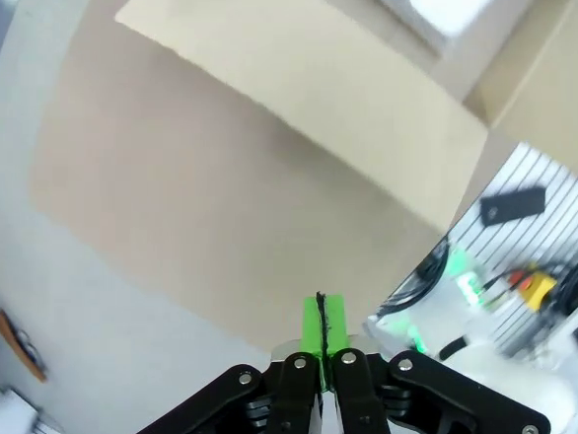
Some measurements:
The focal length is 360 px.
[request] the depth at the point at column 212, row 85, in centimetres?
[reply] 41.6 centimetres
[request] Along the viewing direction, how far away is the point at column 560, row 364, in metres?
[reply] 0.676 metres
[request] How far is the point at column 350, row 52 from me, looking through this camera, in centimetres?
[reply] 27.7 centimetres
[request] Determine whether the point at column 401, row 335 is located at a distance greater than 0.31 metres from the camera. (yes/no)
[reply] yes
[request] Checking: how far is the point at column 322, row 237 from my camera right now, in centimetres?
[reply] 48.8 centimetres
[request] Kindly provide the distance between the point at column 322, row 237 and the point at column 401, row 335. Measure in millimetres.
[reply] 367 millimetres
